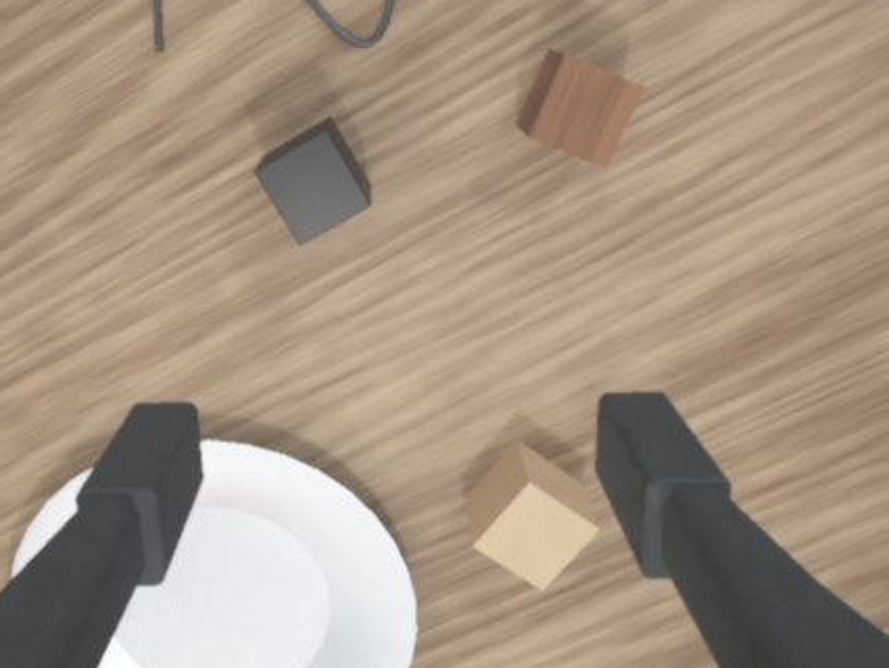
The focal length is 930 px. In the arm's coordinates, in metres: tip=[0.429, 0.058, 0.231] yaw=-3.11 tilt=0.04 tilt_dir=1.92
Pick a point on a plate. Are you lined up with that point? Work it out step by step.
Plate: pixel (259, 595)
Spot straight below the gripper: (381, 142)
Error right in the image ≈ -0.076 m
Error up in the image ≈ -0.251 m
Image right, in the arm's axes = (cos(yaw), sin(yaw)) = (cos(-3.11), sin(-3.11)) = (-1.000, -0.032)
Image up, in the arm's axes = (-sin(yaw), cos(yaw)) = (0.032, -1.000)
Move = error right × image right + error up × image up = -0.076 × (-1.000, -0.032) + (-0.251) × (0.032, -1.000) = (0.068, 0.253) m
New position = tip + move = (0.429, 0.058) + (0.068, 0.253) = (0.497, 0.311) m
Length of the move = √(0.068² + 0.253²) = 0.262 m
Lined up (within 0.02 m)? 0.262 ≥ 0.02, so no
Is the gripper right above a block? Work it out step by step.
Block: pixel (314, 180)
Spot straight below the gripper: (381, 142)
Error right in the image ≈ -0.030 m
Error up in the image ≈ -0.009 m
Image right, in the arm's axes = (cos(yaw), sin(yaw)) = (cos(-3.11), sin(-3.11)) = (-1.000, -0.032)
Image up, in the arm's axes = (-sin(yaw), cos(yaw)) = (0.032, -1.000)
Move = error right × image right + error up × image up = -0.030 × (-1.000, -0.032) + (-0.009) × (0.032, -1.000) = (0.030, 0.010) m
New position = tip + move = (0.429, 0.058) + (0.030, 0.010) = (0.459, 0.068) m
Length of the move = √(0.030² + 0.010²) = 0.032 m
Lined up (within 0.02 m)? 0.032 ≥ 0.02, so no
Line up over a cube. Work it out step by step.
Cube: pixel (579, 107)
Spot straight below the gripper: (381, 142)
Error right in the image ≈ 0.084 m
Error up in the image ≈ 0.018 m
Image right, in the arm's axes = (cos(yaw), sin(yaw)) = (cos(-3.11), sin(-3.11)) = (-1.000, -0.032)
Image up, in the arm's axes = (-sin(yaw), cos(yaw)) = (0.032, -1.000)
Move = error right × image right + error up × image up = 0.084 × (-1.000, -0.032) + 0.018 × (0.032, -1.000) = (-0.083, -0.021) m
New position = tip + move = (0.429, 0.058) + (-0.083, -0.021) = (0.346, 0.037) m
Length of the move = √((-0.083)² + (-0.021)²) = 0.086 m
Lined up before the move (within 0.02 m)? 0.086 ≥ 0.02, so no
